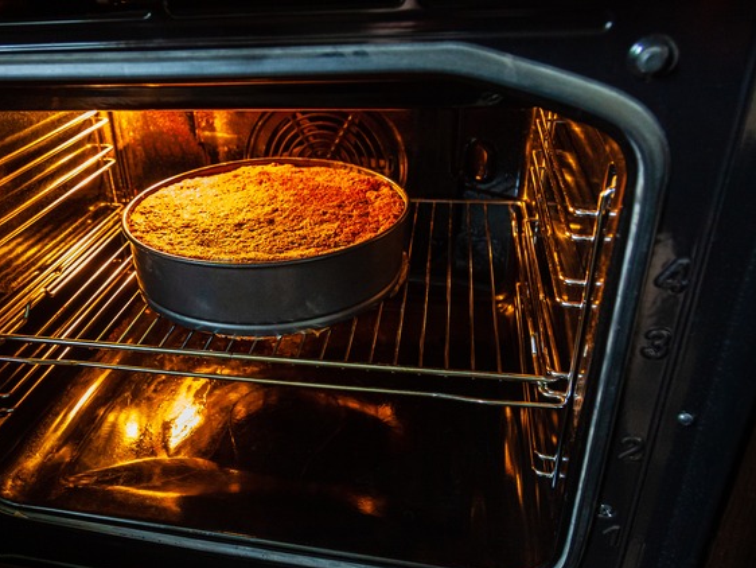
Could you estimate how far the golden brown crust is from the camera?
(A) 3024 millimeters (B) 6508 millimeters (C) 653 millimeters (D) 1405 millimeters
C
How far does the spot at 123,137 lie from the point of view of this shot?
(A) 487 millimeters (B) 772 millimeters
B
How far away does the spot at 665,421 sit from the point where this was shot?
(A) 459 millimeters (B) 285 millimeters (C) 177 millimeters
A
